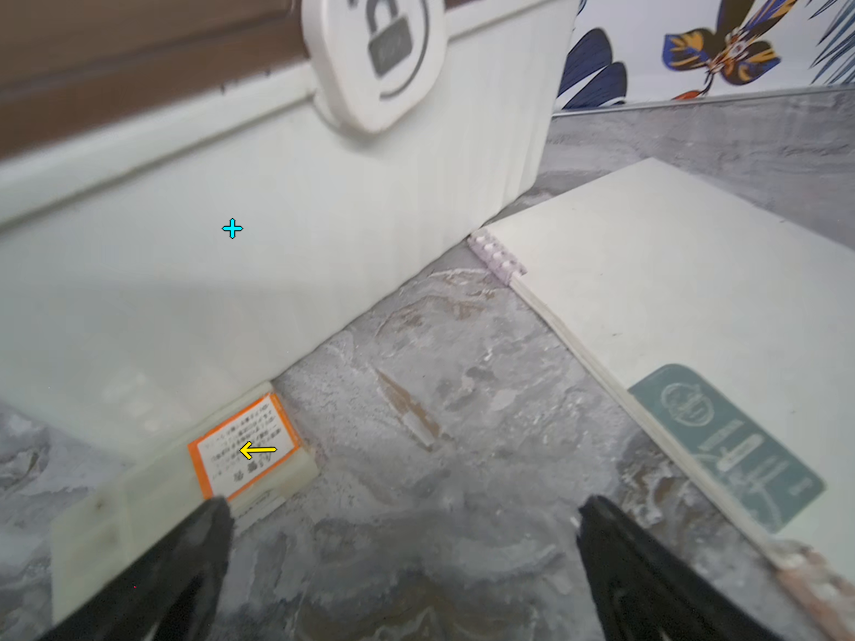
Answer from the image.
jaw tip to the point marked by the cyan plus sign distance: 101 mm
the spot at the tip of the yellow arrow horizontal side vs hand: left
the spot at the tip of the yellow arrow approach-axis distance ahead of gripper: 55 mm
